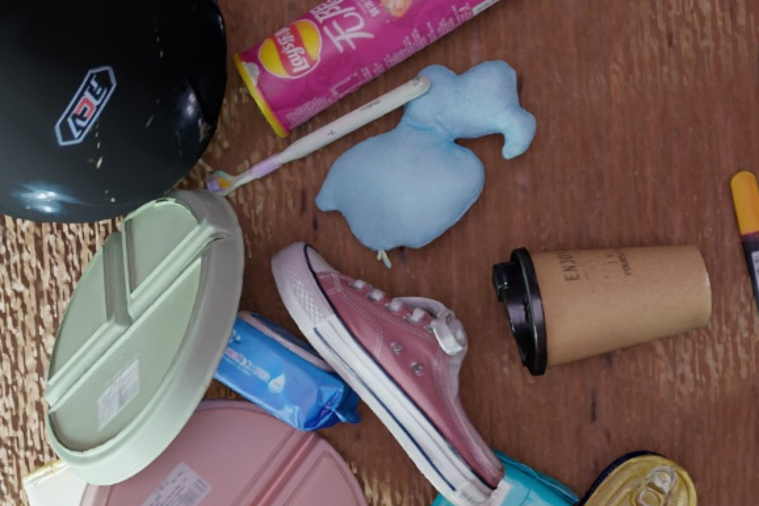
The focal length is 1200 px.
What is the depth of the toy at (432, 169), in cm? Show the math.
Edge pixels: (514, 70), (355, 236)
Actual span across the view ≈ 17.0 cm
Apparent span = √((514 − 355)² + (236 − 70)²) = 230 px
Depth = focal length × actual span / apparent span = 1200 × 17.0 / 230 = 88.7 cm
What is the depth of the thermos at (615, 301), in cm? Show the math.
Edge pixels: (507, 318), (704, 259)
Actual span across the view ≈ 14.6 cm
Apparent span = √((704 − 507)² + (318 − 259)²) = 206 px
Depth = focal length × actual span / apparent span = 1200 × 14.6 / 206 = 85.0 cm
